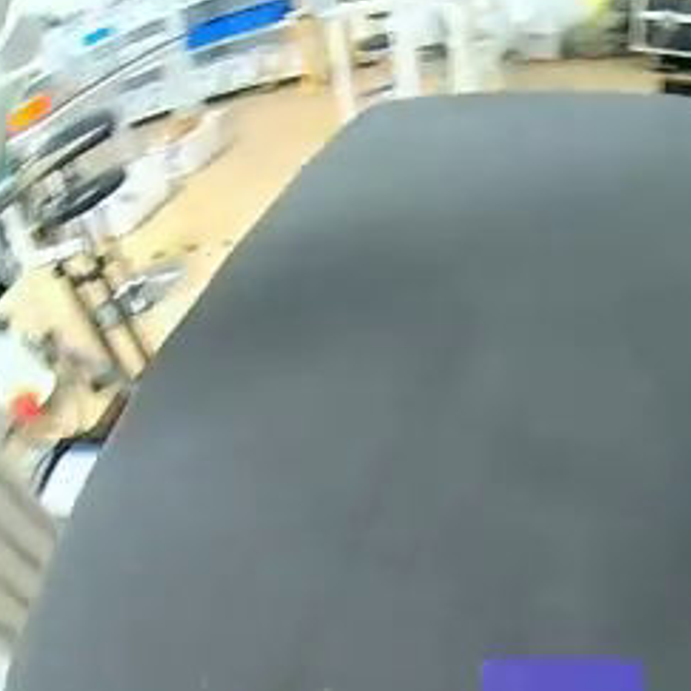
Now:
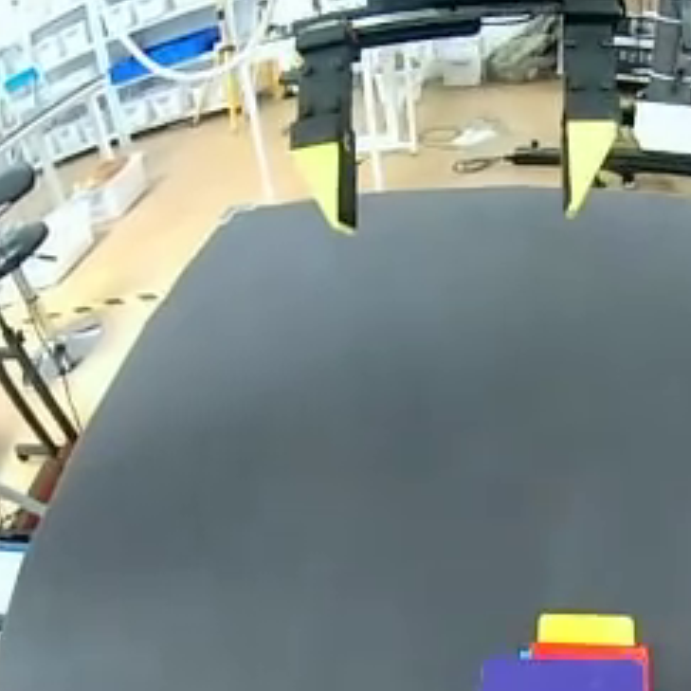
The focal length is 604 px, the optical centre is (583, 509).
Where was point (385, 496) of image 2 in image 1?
[583, 278]
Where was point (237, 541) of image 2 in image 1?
[428, 307]
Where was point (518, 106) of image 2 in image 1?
[596, 79]
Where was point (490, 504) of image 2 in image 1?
[686, 290]
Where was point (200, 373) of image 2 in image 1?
[368, 200]
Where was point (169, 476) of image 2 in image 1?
[343, 267]
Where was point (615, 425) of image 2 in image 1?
out of view
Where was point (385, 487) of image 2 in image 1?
[582, 272]
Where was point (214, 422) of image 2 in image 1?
[391, 229]
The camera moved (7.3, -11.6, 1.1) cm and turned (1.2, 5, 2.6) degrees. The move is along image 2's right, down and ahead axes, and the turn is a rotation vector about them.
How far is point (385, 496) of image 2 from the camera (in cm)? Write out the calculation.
Match in image 1: (583, 278)
Lens distortion: too large to triangulate
Depth by eye ≈ 31.5 cm
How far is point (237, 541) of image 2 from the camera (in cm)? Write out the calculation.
Match in image 1: (428, 307)
Lens distortion: too large to triangulate
Depth by eye ≈ 29.0 cm
